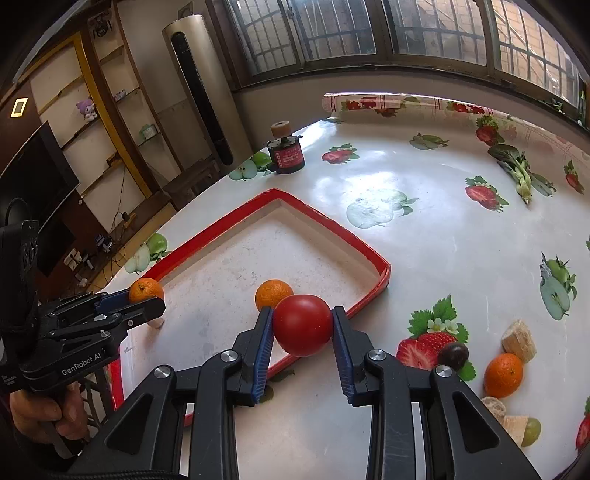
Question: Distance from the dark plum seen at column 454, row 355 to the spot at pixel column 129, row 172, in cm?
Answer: 222.2

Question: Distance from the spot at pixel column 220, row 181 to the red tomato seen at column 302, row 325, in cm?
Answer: 37.3

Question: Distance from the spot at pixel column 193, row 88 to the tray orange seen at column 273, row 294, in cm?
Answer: 194.0

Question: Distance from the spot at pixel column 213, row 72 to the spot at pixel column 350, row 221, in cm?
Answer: 189.8

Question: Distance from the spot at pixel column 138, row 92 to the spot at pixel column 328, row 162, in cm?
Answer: 199.8

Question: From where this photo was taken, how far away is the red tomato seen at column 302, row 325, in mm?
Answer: 100

